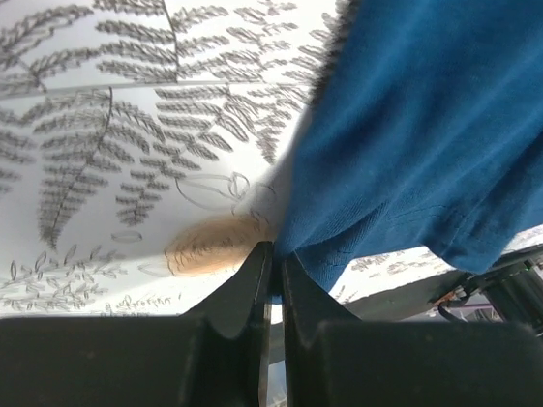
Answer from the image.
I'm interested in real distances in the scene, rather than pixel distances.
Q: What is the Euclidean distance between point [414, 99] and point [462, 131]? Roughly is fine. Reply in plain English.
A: About 28 millimeters apart.
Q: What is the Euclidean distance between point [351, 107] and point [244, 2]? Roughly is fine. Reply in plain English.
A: About 42 millimeters apart.
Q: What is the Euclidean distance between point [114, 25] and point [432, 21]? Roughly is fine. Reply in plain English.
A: About 73 millimeters apart.
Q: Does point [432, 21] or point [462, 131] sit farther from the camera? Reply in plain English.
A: Probably point [462, 131].
